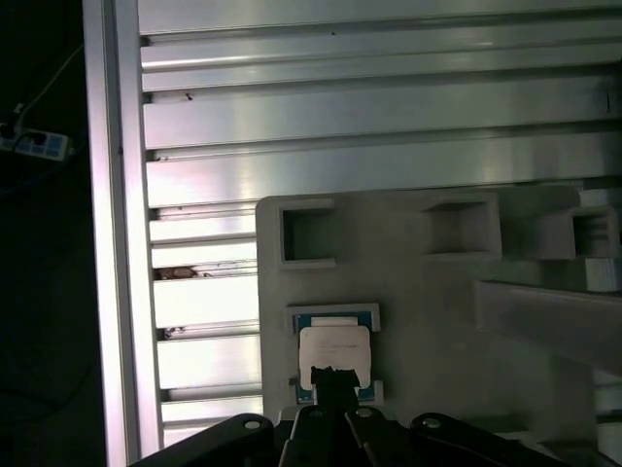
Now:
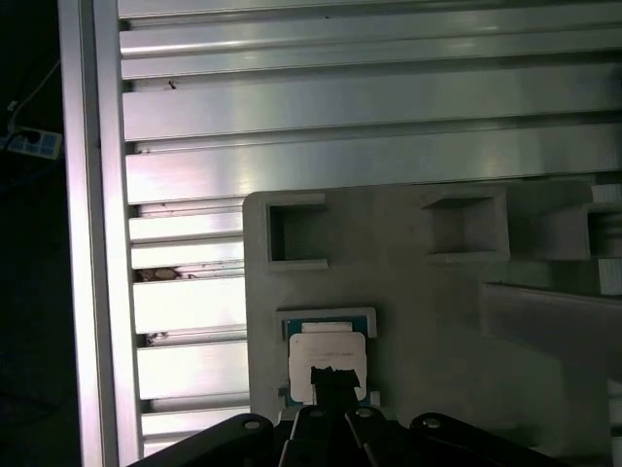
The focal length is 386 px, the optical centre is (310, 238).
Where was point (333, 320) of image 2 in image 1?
[340, 315]
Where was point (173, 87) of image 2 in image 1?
[190, 98]
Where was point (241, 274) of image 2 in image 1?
[254, 273]
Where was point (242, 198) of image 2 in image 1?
[255, 202]
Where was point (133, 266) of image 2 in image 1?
[153, 265]
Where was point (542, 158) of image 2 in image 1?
[534, 164]
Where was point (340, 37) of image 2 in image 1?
[345, 52]
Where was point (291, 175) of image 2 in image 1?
[300, 181]
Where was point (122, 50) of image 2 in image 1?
[143, 64]
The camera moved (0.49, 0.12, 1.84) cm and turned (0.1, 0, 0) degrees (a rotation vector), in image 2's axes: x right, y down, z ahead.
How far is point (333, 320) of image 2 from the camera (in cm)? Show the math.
Same point in image 1: (340, 315)
Lens distortion: small
With the camera's turn undone = (340, 315) rotated by (-0.1, 0, 0) degrees = (340, 316)
Parallax in x = 340 - 333 = 7 px, too small to triangulate
Depth ≈ 21.9 cm
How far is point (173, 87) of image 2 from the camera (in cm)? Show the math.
Same point in image 1: (190, 98)
Lens distortion: small
With the camera's turn undone = (190, 98) rotated by (-0.1, 0, 0) degrees = (190, 99)
Parallax in x = 190 - 173 = 17 px
Pixels from centre = 190 - 310 = -120 px
Depth = (focal length * move right - pixels from centre * move ahead) / parallax = (386 * 0.49 - (-120) * 1.84) / 17 = (189.14 - (-220.8)) / 17 = 409.94 / 17 = 24.1 cm
